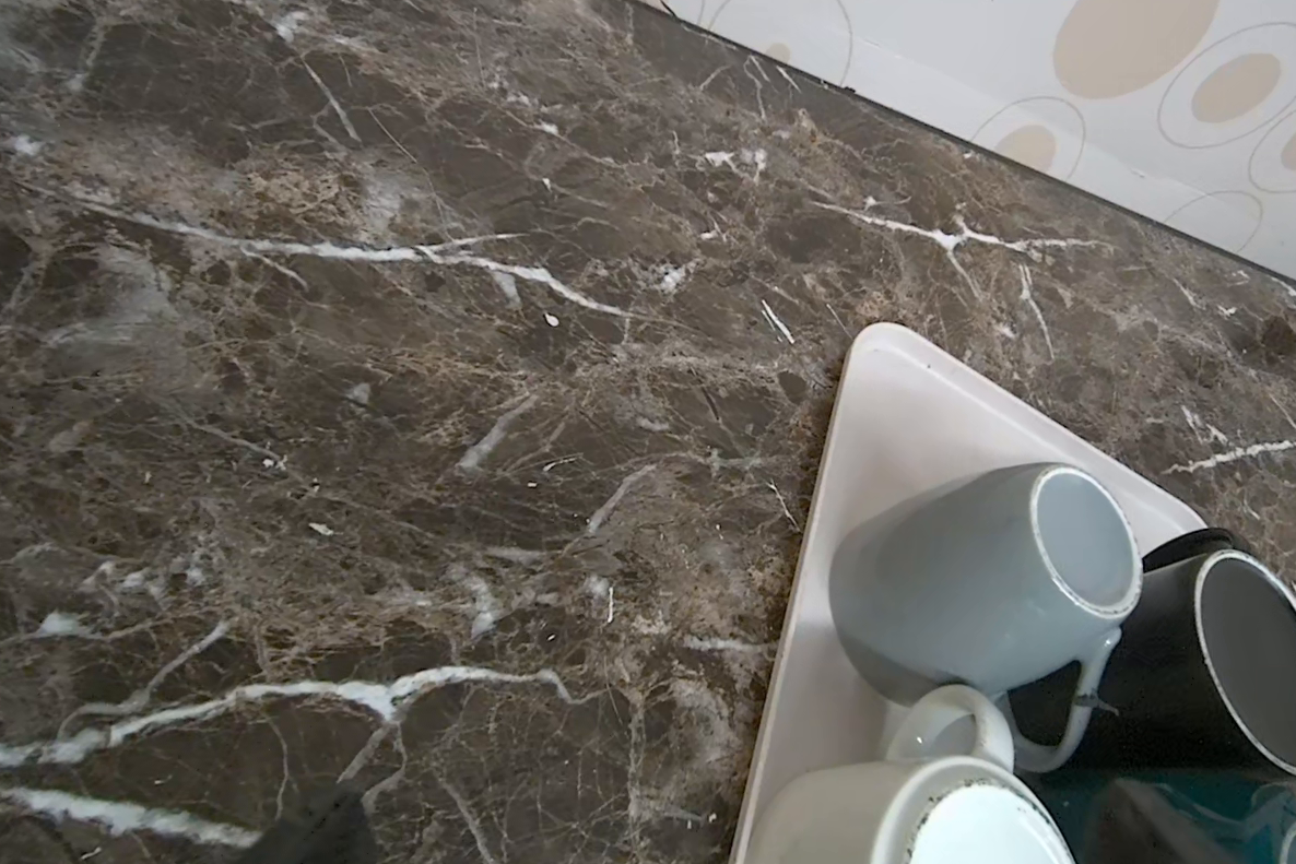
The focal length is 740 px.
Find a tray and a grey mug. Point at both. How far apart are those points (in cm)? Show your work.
Tray: at (926, 425), depth ≈ 39.1 cm
Grey mug: at (985, 589), depth ≈ 25.6 cm
Difference across the image ≈ 5.4 cm
Depth difference = 39.1 - 25.6 = 13.5 cm
Straight-line distance = √(difference across the image² + depth difference²) = √(5.4² + 13.5²) = 14.5 cm
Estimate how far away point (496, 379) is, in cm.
29.9
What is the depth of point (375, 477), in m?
0.263
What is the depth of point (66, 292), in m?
0.245
